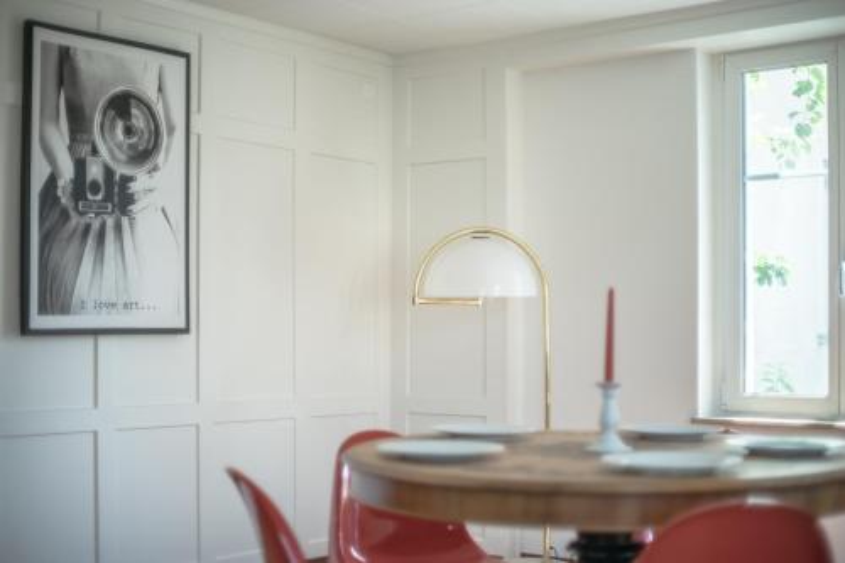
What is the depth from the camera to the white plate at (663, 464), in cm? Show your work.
Edges: (601, 462), (740, 462)
Physical size parallel to the image plane ~ 29.6 cm
Size in pixels = 740 - 601 = 139 px
Focal length ~ 1100 px
Depth = focal length * physical size / size in pixels = 1100 * 29.6 / 139 = 234.2 cm
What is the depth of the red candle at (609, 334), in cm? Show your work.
Edges: (610, 287), (609, 383)
Physical size parallel to the image plane ~ 22.2 cm
Size in pixels = sqrt((610 - 609)**2 + (383 - 287)**2) = 96 px
Depth = focal length * physical size / size in pixels = 1100 * 22.2 / 96 = 254.4 cm
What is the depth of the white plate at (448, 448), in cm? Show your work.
Edges: (375, 449), (503, 451)
Physical size parallel to the image plane ~ 29.8 cm
Size in pixels = sqrt((503 - 375)**2 + (451 - 449)**2) = 128 px
Depth = focal length * physical size / size in pixels = 1100 * 29.8 / 128 = 256.1 cm
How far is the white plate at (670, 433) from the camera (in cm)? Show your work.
Edges: (620, 431), (718, 433)
Physical size parallel to the image plane ~ 27.1 cm
Size in pixels = sqrt((718 - 620)**2 + (433 - 431)**2) = 98 px
Depth = focal length * physical size / size in pixels = 1100 * 27.1 / 98 = 304.2 cm
